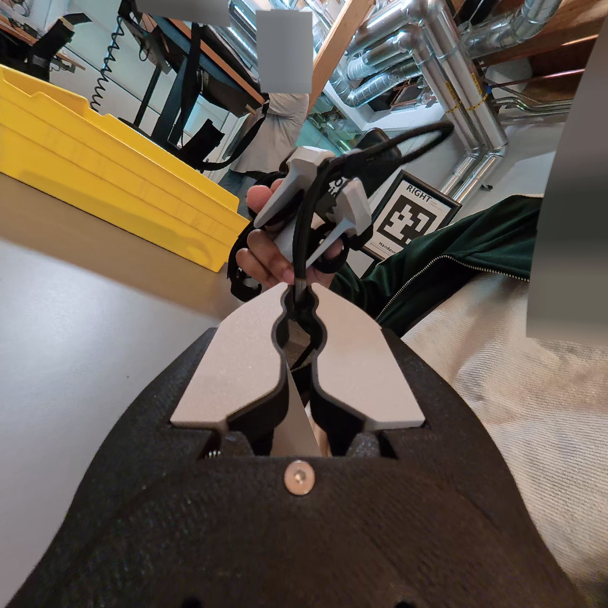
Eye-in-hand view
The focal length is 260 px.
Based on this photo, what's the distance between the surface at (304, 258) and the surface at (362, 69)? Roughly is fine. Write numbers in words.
four hundred fifteen centimetres
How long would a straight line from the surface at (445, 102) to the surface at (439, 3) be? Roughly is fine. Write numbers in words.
seventy-eight centimetres
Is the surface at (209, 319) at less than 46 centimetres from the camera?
yes
